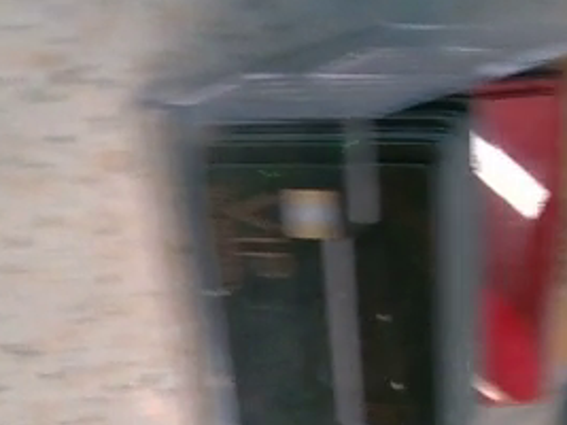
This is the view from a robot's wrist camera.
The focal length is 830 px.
Say the depth of the spot at pixel (158,175).
I'd estimate 188 millimetres.
How much distance separates the camera from the spot at pixel (308,177)?
I'd estimate 173 millimetres.
I want to know how far the spot at pixel (336,296) is from the camera.
Approximately 180 millimetres.
What's the camera's distance to the spot at pixel (164,207)?
Maybe 191 millimetres.
Find the depth of the spot at pixel (258,228).
Estimated at 181 millimetres.
Distance between the spot at pixel (336,296) and the spot at pixel (308,177) please
The distance is about 27 millimetres.
Say the depth of the spot at pixel (136,307).
Around 189 millimetres.
depth of the spot at pixel (192,275)
It's roughly 196 millimetres from the lens.
